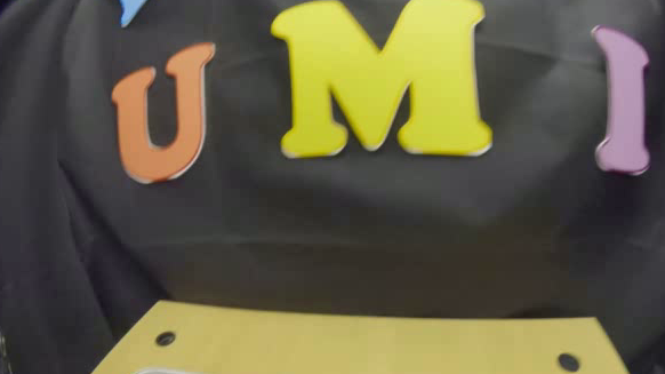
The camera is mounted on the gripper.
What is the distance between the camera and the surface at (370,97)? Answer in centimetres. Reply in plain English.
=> The surface at (370,97) is at a depth of 62 centimetres.
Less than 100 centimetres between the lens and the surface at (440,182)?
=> Yes.
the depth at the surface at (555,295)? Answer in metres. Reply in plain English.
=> The surface at (555,295) sits 0.63 metres from the camera.
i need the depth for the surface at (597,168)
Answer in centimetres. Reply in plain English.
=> Looking through the camera, the surface at (597,168) is about 56 centimetres away.
